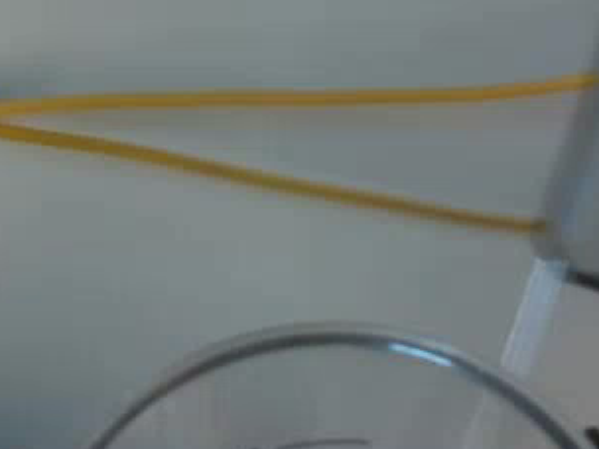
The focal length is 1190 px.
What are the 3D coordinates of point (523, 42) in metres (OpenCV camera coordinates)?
(0.210, -0.171, 1.137)

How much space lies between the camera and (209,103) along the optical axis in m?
0.996

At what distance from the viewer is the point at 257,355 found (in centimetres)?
10.9

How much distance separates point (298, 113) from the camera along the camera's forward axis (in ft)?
3.389

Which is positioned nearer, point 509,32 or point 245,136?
point 245,136

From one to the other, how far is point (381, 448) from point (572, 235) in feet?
0.452

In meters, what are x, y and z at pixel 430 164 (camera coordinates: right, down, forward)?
(0.119, -0.055, 1.093)

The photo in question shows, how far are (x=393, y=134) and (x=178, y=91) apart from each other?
0.199 meters

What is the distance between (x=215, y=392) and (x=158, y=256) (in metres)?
0.916

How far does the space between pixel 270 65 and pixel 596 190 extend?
2.659 ft

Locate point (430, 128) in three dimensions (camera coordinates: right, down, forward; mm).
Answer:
(118, -86, 1084)

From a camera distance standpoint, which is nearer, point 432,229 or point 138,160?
point 138,160

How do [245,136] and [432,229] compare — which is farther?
[432,229]

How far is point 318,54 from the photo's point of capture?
1.054 meters

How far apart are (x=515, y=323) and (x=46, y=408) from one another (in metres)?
0.463

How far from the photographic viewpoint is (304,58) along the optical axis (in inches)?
41.30

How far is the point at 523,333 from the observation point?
117.9 cm

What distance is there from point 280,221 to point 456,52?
0.230m

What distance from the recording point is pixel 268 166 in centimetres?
103.4

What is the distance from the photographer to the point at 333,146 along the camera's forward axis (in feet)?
3.452

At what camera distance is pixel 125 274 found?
39.71 inches
